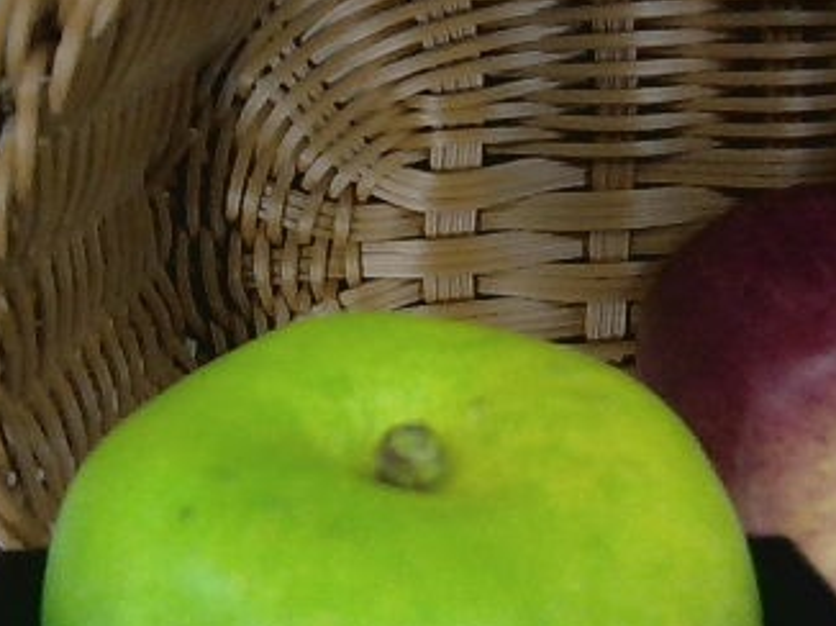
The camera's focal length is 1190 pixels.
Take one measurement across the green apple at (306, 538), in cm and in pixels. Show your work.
Real size ≈ 7.8 cm
Edge pixels: (52, 538), (744, 538)
Size in pixels = 744 - 52 = 692 px
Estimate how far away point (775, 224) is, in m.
0.217
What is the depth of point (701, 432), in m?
0.201
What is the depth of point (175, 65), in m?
0.225
